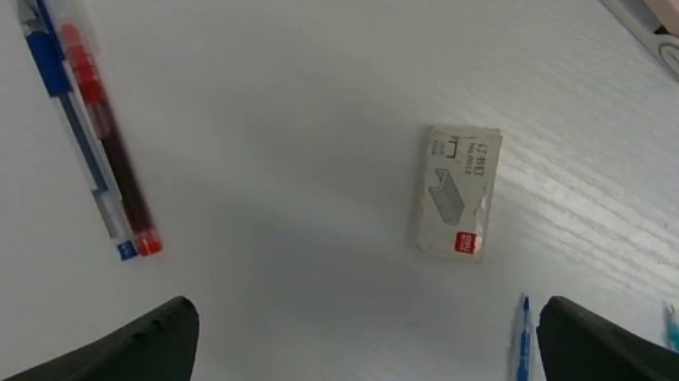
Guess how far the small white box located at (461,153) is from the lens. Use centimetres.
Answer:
Around 23.2 centimetres.
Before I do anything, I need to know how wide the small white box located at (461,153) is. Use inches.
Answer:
Around 1.1 inches.
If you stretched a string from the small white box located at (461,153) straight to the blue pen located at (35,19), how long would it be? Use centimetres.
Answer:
Around 20.8 centimetres.
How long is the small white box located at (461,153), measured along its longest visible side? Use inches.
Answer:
Around 2.1 inches.
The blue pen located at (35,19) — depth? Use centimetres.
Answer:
Around 26.3 centimetres.
